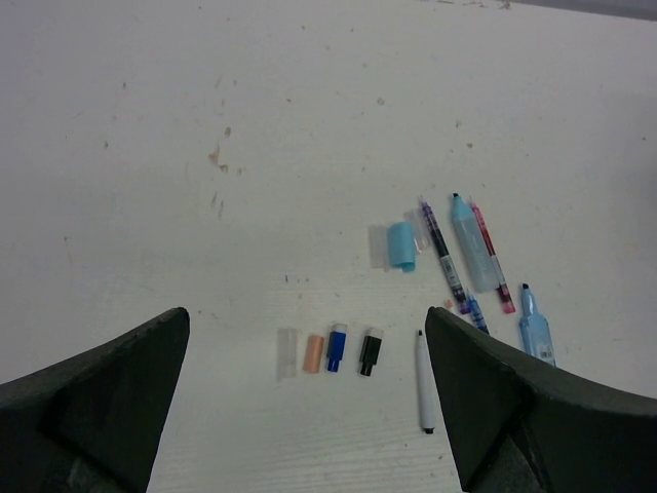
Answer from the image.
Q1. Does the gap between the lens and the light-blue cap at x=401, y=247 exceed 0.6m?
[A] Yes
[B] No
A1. [B] No

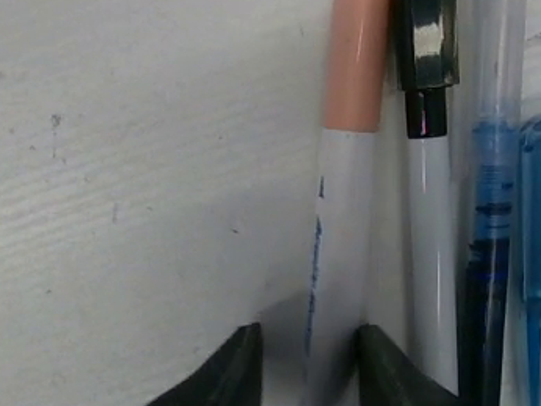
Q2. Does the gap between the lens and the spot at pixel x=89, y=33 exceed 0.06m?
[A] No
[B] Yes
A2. [B] Yes

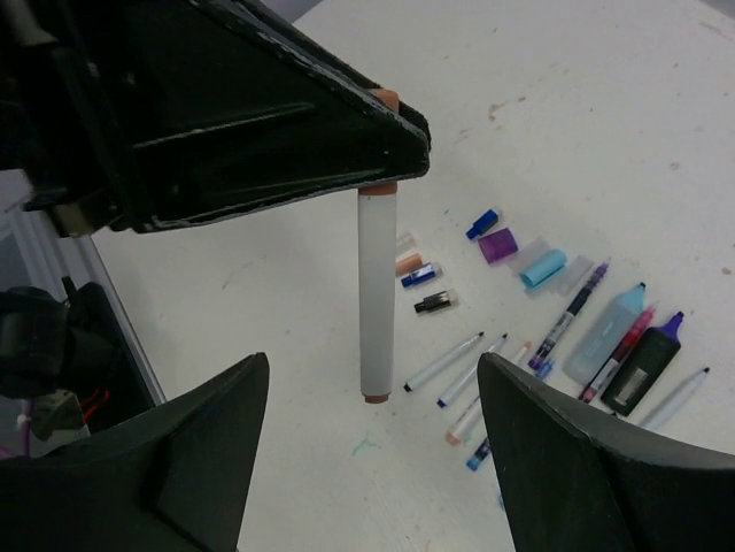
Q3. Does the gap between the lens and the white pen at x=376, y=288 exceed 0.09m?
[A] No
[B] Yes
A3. [B] Yes

